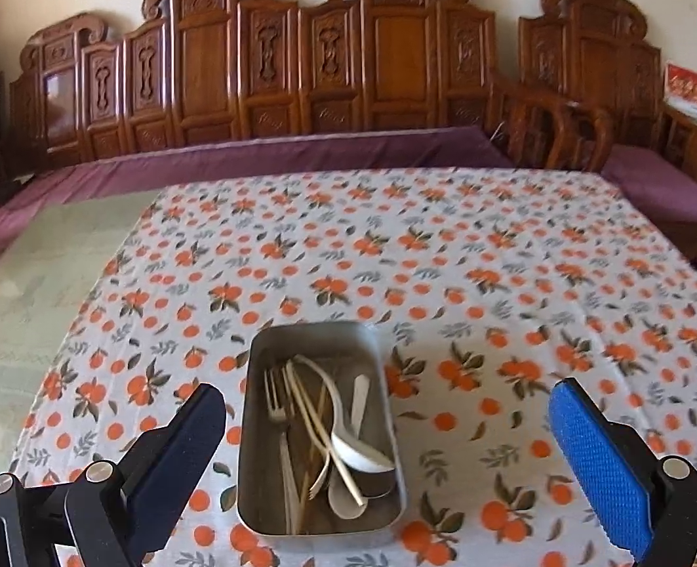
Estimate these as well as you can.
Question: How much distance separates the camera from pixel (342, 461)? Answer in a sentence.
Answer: The camera's distance to pixel (342, 461) comes out to 12 inches.

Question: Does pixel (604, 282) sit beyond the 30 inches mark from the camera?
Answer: nope

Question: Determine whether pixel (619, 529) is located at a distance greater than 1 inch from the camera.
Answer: yep

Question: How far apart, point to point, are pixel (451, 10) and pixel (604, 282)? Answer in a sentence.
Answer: Between pixel (451, 10) and pixel (604, 282), the distance is 46 inches.

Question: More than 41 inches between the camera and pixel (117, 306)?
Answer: nope

